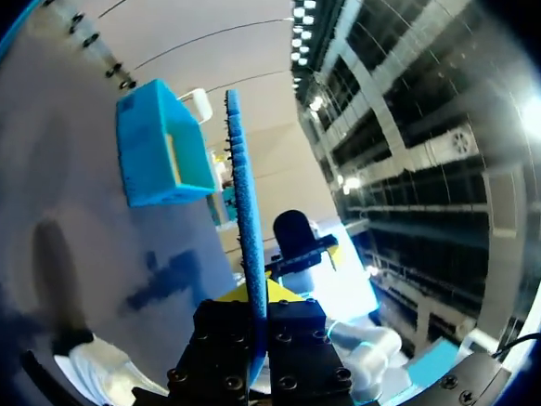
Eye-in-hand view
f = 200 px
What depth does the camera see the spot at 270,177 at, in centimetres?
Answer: Roughly 255.3 cm.
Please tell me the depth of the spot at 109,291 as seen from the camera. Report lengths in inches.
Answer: Roughly 8.9 in.
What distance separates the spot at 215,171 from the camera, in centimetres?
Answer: Roughly 180.3 cm.
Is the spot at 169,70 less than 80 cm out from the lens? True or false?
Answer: False.
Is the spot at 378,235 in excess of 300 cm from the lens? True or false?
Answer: True.
